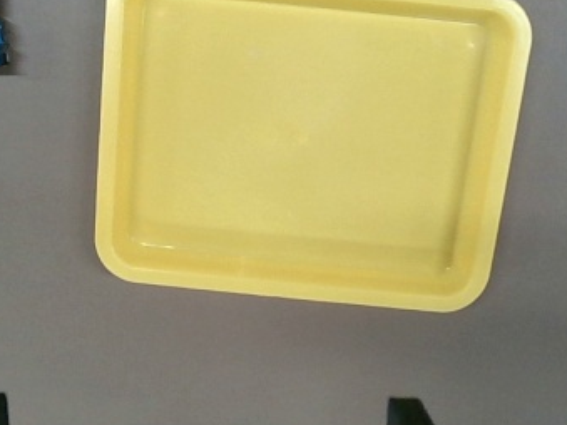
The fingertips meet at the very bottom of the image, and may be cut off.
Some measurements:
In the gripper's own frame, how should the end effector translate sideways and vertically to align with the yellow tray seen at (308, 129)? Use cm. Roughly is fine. 7 right; 6 up
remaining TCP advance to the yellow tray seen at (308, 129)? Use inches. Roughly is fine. 15
